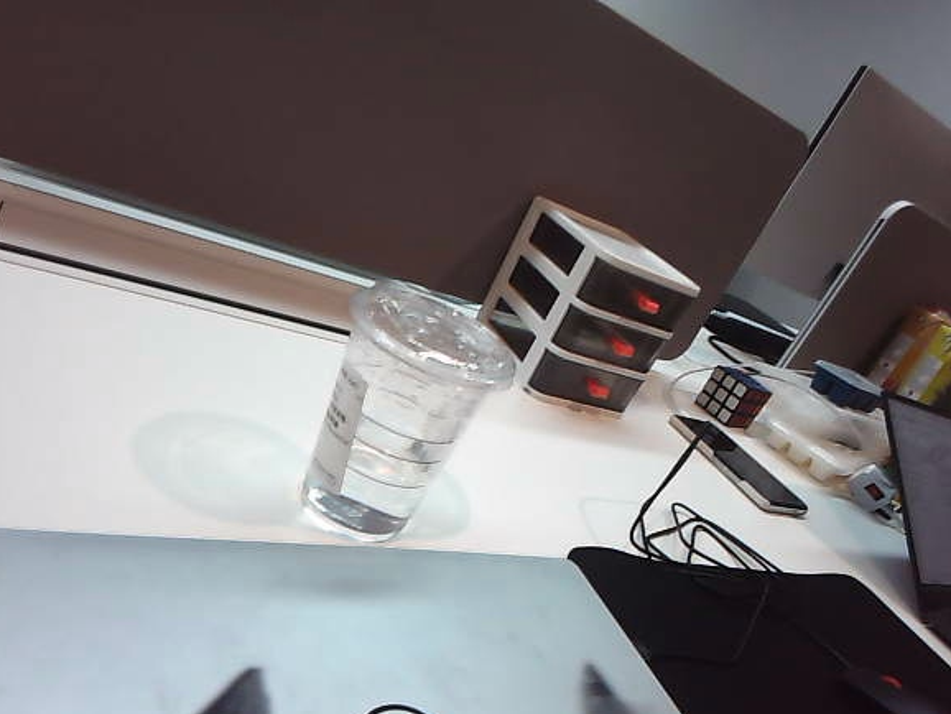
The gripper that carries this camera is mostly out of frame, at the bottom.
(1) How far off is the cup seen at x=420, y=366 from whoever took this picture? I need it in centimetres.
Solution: 35.9
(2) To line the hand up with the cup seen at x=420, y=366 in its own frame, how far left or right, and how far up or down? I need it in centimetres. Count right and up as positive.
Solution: [-2.9, -8.2]
